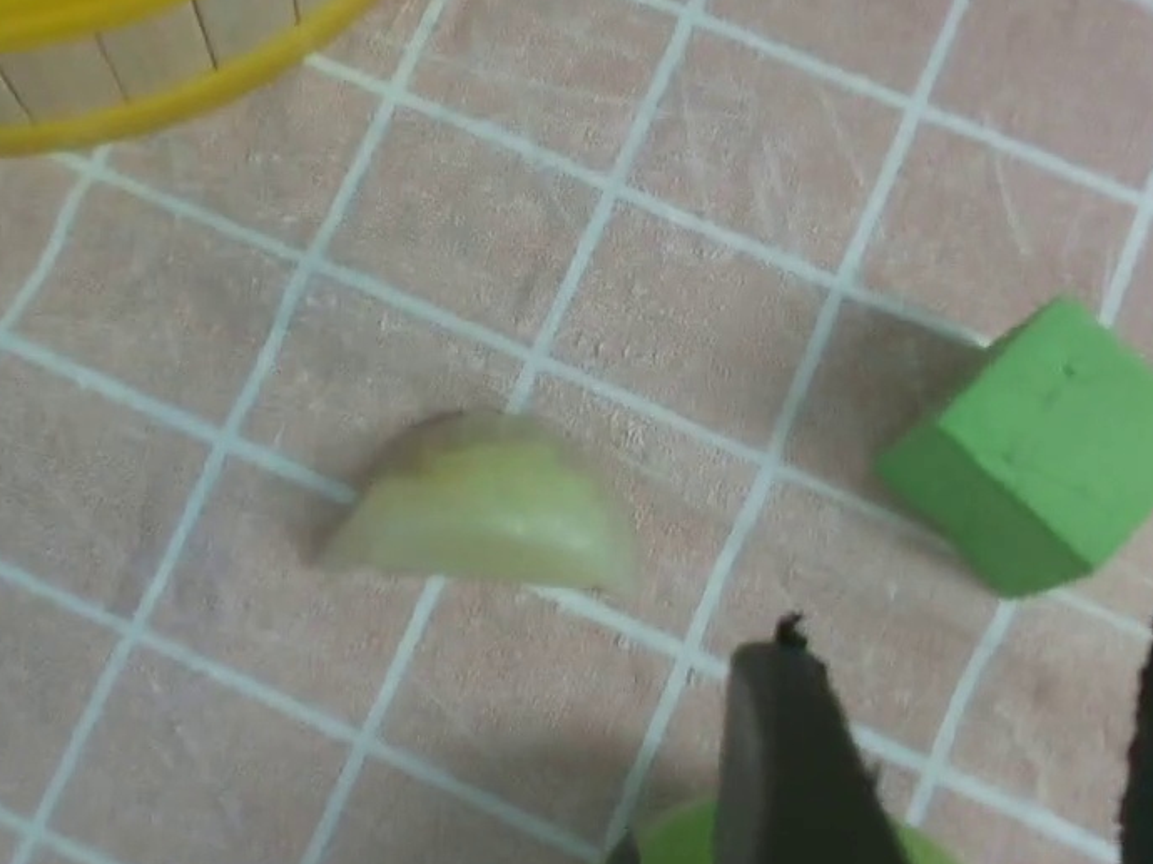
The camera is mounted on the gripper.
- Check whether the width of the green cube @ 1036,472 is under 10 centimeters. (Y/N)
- Y.
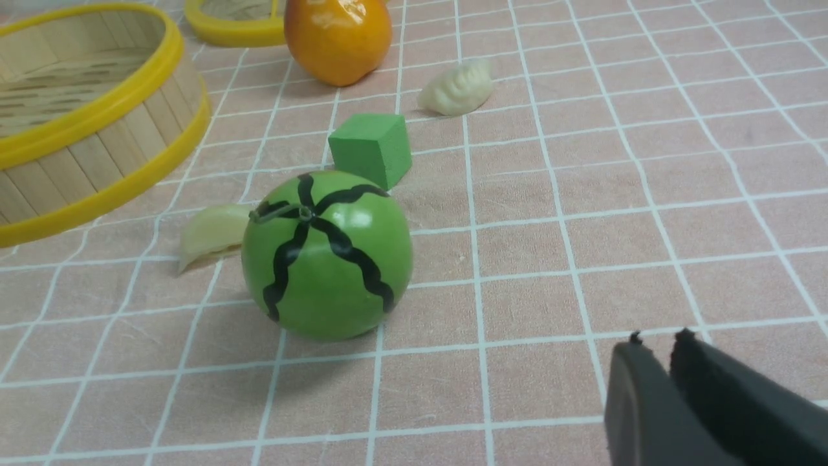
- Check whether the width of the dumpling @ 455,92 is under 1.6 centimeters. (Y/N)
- N.
